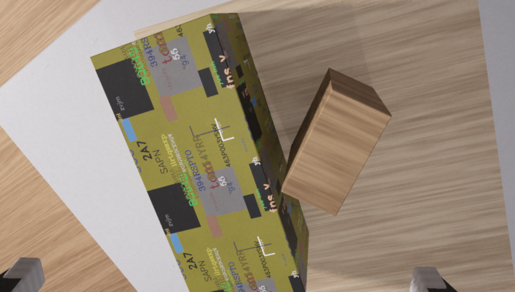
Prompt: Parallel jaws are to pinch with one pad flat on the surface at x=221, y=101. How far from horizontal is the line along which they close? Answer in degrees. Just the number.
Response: 90

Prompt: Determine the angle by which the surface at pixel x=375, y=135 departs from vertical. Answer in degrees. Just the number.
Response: 90

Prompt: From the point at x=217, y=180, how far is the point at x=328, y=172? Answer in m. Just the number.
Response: 0.094

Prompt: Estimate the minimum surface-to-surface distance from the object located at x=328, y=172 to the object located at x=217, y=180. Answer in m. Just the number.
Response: 0.010

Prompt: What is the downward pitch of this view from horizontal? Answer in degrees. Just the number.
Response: 70

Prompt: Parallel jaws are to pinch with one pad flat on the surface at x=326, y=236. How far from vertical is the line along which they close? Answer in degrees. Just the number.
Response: 0

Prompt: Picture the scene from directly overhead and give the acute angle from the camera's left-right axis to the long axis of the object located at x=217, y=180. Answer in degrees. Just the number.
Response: 72

